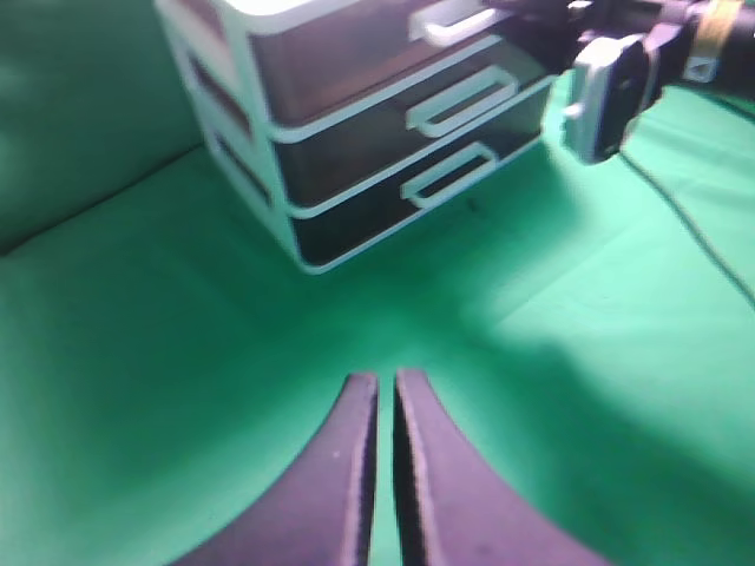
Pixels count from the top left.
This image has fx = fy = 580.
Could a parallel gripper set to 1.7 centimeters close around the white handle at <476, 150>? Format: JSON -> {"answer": false}
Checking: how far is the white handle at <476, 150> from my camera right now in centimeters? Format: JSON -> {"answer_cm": 58.6}
